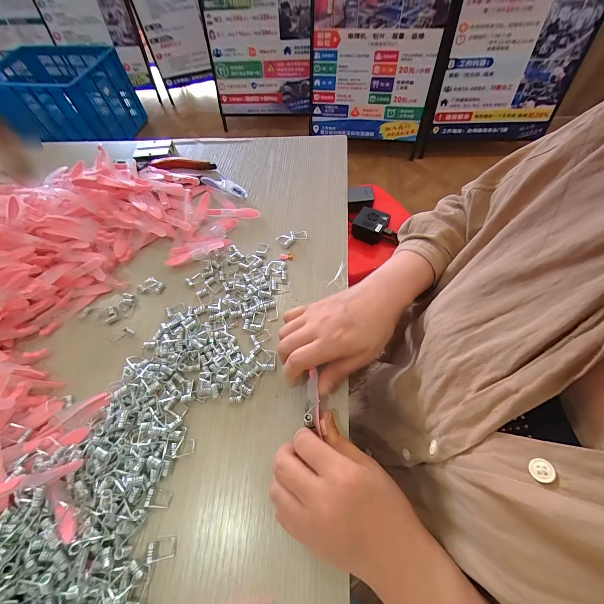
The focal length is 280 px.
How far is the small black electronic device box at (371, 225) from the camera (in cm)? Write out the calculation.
Edge pixels: (376, 209), (363, 242)
Physical size ≈ 9.0 cm
Size in the image = √((376 − 363)² + (242 − 209)²) = 35 px
Distance from the camera = focal length × physical size ÷ size in the image = 280 × 9.0 ÷ 35 = 72.0 cm
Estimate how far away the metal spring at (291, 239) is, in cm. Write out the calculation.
Edge pixels: (280, 244), (306, 231)
Physical size ≈ 4.0 cm
Size in the image = √((306 − 280)² + (244 − 231)²) = 29 px
Distance from the camera = focal length × physical size ÷ size in the image = 280 × 4.0 ÷ 29 = 38.6 cm
